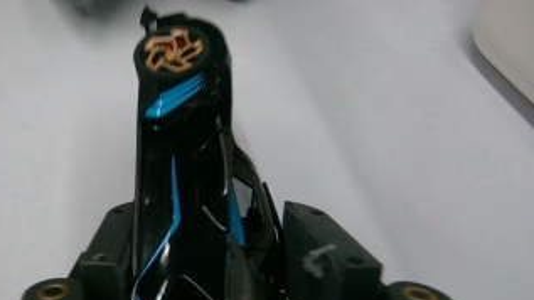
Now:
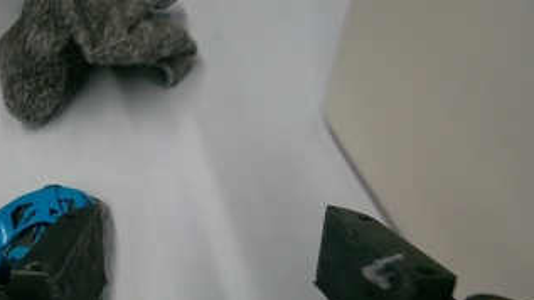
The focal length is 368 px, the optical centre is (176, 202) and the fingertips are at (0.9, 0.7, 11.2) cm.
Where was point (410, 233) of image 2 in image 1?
out of view
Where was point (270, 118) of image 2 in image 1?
[386, 44]
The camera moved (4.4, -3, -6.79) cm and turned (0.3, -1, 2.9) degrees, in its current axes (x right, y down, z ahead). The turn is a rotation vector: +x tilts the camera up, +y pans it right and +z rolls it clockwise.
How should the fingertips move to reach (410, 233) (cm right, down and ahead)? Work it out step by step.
Match in image 1: out of view, so can't triangulate
Depth ~ 19.7 cm
Right of the camera ~ 12.7 cm
Down from the camera ~ 1.7 cm
From the fingertips = (right, down, depth) - fingertips = (12.7, 1.7, 19.7) - (0.9, 0.7, 11.2) = (11.8, 1.0, 8.5) cm
Is that point where the fingertips would close? no
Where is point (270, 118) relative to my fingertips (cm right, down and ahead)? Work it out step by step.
Match in image 1: (386, 44)
Lens distortion: small
Corrected for the turn = (386, 44) rotated by (-0.3, 1, -2.9) degrees = (386, 34)
Parallax in x = 386 - 270 = 116 px
Pixels from centre = 386 - 176 = 210 px
Depth = (focal length * move right - pixels from centre * move ahead) / parallax = (368 * 4.4 - 210 * (-6.79)) / 116 = (1619.2 - (-1425.9)) / 116 = 3045.1 / 116 = 26.3 cm
Right of the camera = (x - centre x) * depth / focal length = (270 - 176) * 26.3 / 368 = 6.7 cm
Down from the camera = (y - centre y) * depth / focal length = (118 - 202) * 26.3 / 368 = -6.0 cm
From the fingertips = (right, down, depth) - fingertips = (6.7, -6.0, 26.3) - (0.9, 0.7, 11.2) = (5.8, -6.7, 15.1) cm
Is that point where the fingertips would close? no
